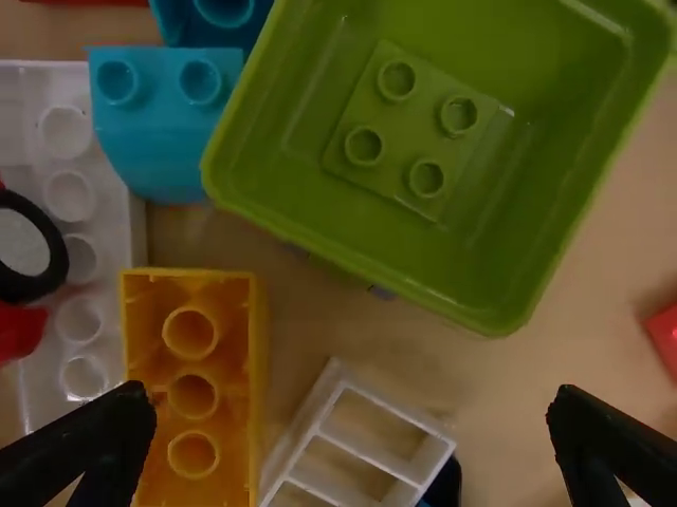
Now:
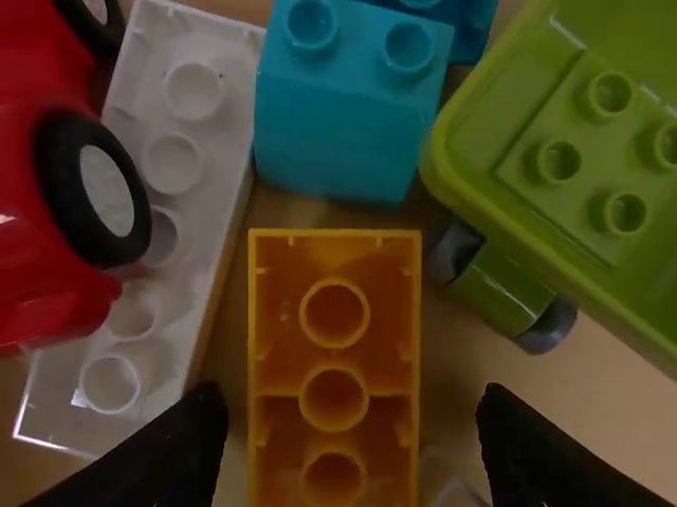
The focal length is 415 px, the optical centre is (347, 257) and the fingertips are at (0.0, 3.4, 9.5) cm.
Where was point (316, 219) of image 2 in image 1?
[204, 223]
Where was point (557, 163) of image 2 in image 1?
[366, 146]
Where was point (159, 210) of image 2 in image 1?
[73, 236]
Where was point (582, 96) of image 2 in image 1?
[376, 85]
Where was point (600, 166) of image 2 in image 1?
[402, 142]
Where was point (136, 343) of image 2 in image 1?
[94, 343]
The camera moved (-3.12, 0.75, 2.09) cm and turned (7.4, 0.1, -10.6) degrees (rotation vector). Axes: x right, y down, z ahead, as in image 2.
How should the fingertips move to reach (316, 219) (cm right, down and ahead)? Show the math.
Same point in image 1: (204, 223)
Lens distortion: small
Corrected for the turn = (204, 223) rotated by (-7.4, -0.1, 10.6) degrees = (208, 251)
Shift in x = 208 − 316 = -108 px
Pixels from centre = 208 − 347 = -139 px
Depth = (focal length × move right − pixels from centre × move ahead) ÷ shift = (415 × (-3.12) − (-139) × 2.09) ÷ (-108) = (-1294.8 − (-290.51)) ÷ (-108) = -1004.29 ÷ (-108) = 9.3 cm
Right of the camera = (x − centre x) × depth ÷ focal length = (316 − 347) × 9.3 ÷ 415 = -0.7 cm
Down from the camera = (y − centre y) × depth ÷ focal length = (219 − 257) × 9.3 ÷ 415 = -0.9 cm
Offset = (right, down, depth) − fingertips = (-0.7, -0.9, 9.3) − (0.0, 3.4, 9.5) = (-0.7, -4.3, -0.2) cm
If I closed now, would that point be between the fingertips? no
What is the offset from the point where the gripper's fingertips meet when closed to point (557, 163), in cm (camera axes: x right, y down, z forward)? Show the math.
Same point in image 1: (366, 146)
Lens distortion: small
Corrected for the turn = (366, 146) rotated by (-7.4, -0.1, 10.6) degrees = (380, 207)
Shift in x = 380 − 557 = -177 px
Pixels from centre = 380 − 347 = 33 px
Depth = (focal length × move right − pixels from centre × move ahead) ÷ shift = (415 × (-3.12) − 33 × 2.09) ÷ (-177) = (-1294.8 − 68.97) ÷ (-177) = -1363.77 ÷ (-177) = 7.7 cm
Right of the camera = (x − centre x) × depth ÷ focal length = (557 − 347) × 7.7 ÷ 415 = 3.9 cm
Down from the camera = (y − centre y) × depth ÷ focal length = (163 − 257) × 7.7 ÷ 415 = -1.7 cm
Offset = (right, down, depth) − fingertips = (3.9, -1.7, 7.7) − (0.0, 3.4, 9.5) = (3.9, -5.1, -1.8) cm
If I closed now, would that point be between the fingertips? no
